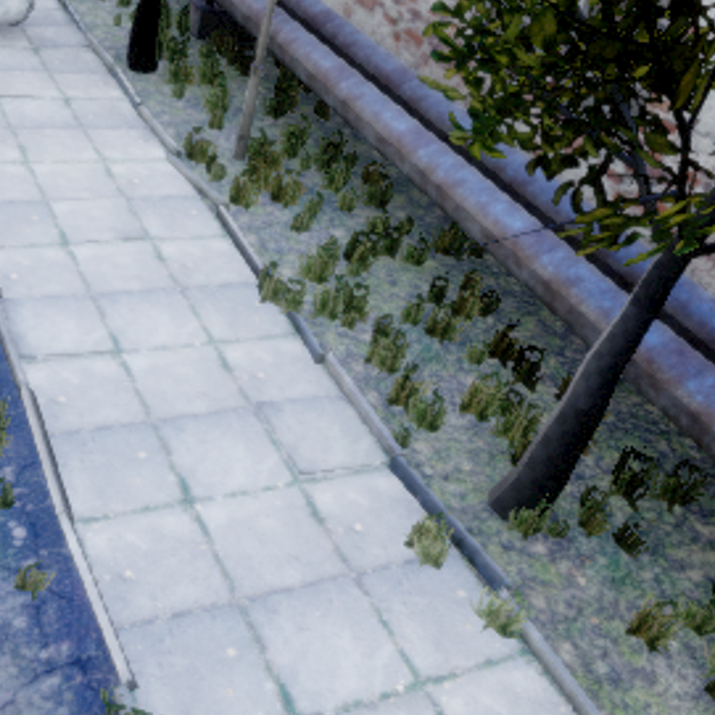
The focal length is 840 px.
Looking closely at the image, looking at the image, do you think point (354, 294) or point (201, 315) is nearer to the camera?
point (201, 315)

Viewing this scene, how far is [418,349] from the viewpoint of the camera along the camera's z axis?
942cm

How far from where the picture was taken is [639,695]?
21.4 ft

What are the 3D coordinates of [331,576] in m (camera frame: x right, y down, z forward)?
(-0.23, 1.71, 6.52)

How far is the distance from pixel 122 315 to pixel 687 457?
588cm

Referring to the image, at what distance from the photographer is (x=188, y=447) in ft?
23.6

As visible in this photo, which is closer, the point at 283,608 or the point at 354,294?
the point at 283,608

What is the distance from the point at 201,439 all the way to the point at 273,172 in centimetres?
574

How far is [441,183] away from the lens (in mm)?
10325

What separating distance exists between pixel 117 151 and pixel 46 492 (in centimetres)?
638

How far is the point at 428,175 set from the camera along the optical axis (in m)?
10.5

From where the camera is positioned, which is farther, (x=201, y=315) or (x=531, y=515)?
(x=201, y=315)

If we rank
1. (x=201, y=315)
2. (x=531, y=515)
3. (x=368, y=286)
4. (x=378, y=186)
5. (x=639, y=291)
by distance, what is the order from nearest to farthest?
(x=639, y=291) < (x=531, y=515) < (x=201, y=315) < (x=368, y=286) < (x=378, y=186)

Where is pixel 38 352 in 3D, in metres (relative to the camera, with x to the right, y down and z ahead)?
(-3.00, -0.05, 7.54)

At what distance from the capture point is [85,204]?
32.7 ft

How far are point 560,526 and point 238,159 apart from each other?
276 inches

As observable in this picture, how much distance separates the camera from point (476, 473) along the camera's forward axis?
26.3 feet

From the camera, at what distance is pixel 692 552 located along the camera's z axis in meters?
8.00

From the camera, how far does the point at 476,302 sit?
999cm

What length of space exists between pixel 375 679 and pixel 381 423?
105 inches

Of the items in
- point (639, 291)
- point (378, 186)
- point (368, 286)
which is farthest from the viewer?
point (378, 186)

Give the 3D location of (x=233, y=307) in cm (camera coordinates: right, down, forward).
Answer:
(-138, -53, 910)

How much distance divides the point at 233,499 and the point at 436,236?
596 centimetres
